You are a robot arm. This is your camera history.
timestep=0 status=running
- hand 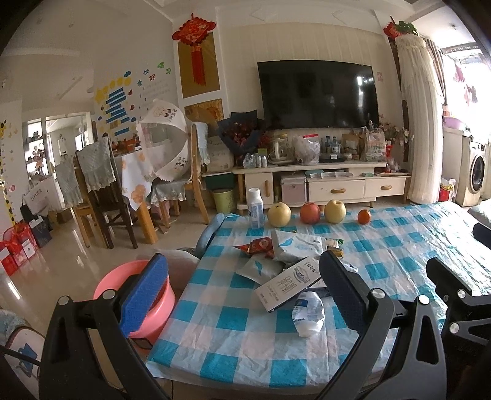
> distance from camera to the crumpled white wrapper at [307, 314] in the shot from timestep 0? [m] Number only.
0.284
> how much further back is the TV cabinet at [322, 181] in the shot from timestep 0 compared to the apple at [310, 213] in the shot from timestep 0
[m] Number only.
0.918
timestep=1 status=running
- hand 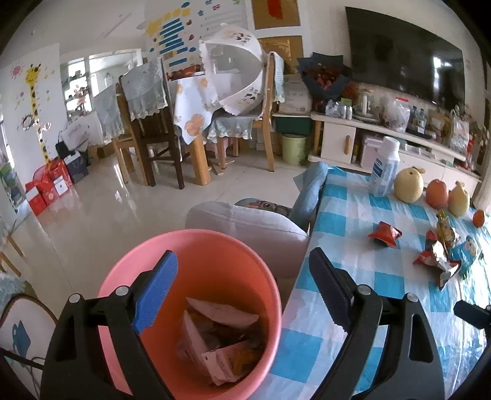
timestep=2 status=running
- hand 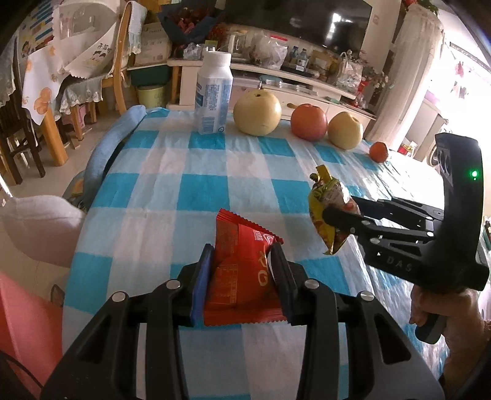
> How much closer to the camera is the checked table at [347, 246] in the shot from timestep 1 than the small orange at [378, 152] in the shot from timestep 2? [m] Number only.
0.090
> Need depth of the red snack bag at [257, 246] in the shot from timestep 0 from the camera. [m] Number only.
0.472
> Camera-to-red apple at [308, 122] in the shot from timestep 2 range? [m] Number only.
0.310
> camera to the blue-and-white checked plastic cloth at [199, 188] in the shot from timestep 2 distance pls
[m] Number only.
0.209
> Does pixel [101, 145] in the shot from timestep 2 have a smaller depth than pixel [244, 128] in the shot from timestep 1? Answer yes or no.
yes
